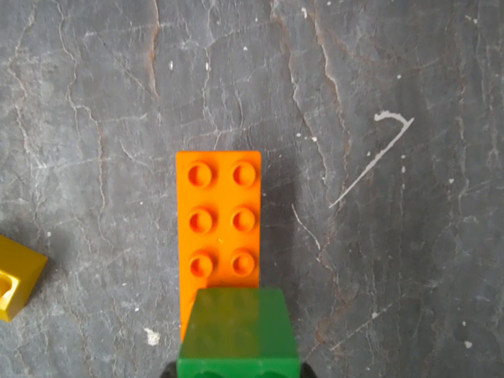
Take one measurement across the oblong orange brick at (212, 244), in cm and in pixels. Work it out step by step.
Physical size ~ 3.1 cm
Endpoints: (178, 244), (259, 244)
Apparent size = 259 - 178 = 81 px
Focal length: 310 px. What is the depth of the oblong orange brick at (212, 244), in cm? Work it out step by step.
Depth = focal length * physical size / apparent size = 310 * 3.1 / 81 = 11.9 cm
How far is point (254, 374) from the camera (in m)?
0.079
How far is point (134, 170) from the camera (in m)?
0.168
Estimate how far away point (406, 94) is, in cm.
18.3
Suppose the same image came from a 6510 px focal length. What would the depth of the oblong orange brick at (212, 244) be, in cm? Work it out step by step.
Depth = focal length * physical size / apparent size = 6510 * 3.1 / 81 = 249.1 cm
